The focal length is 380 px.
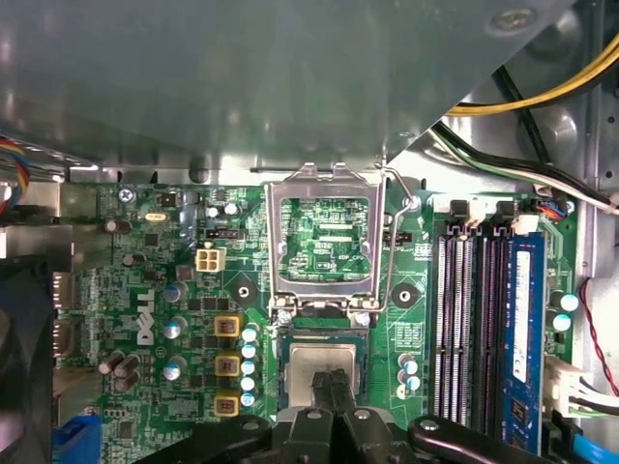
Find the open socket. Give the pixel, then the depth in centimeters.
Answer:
[282, 371], 17.6 centimeters

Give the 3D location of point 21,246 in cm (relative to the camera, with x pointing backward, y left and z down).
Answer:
(-15.0, 11.4, 0.4)

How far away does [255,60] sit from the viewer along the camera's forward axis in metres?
0.07

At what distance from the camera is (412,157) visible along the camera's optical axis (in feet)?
0.62

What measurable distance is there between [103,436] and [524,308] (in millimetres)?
200

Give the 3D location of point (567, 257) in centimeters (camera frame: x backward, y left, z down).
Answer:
(-17.9, -12.2, 1.0)

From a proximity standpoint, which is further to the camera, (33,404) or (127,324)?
(127,324)

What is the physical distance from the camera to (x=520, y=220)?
15.9 centimetres

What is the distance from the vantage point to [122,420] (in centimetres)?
18.1

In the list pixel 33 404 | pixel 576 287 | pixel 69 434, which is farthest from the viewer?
pixel 576 287

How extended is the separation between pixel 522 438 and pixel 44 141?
21.5 centimetres

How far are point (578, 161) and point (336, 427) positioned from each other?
0.573 ft

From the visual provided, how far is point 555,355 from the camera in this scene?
17.9cm

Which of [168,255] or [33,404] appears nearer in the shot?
[33,404]

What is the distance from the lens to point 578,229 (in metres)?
0.19

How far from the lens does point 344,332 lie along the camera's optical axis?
0.18 metres

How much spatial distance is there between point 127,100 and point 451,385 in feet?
0.57

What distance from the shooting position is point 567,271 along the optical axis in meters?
0.18
